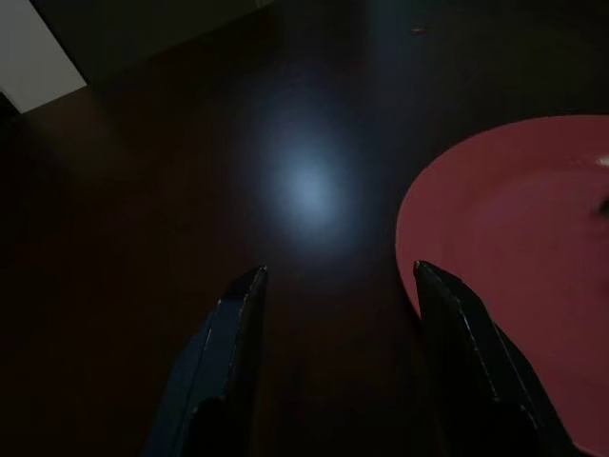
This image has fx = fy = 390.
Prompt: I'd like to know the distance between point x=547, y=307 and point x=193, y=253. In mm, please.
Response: 192 millimeters

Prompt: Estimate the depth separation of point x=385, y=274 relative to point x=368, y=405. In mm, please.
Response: 45 millimeters

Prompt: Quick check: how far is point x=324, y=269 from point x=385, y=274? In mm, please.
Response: 33 millimeters

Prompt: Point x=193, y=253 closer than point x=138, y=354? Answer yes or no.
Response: no

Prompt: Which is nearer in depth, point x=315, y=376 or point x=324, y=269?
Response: point x=315, y=376

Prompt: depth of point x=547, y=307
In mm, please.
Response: 169 millimeters

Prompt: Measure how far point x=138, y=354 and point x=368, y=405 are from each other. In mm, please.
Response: 120 millimeters

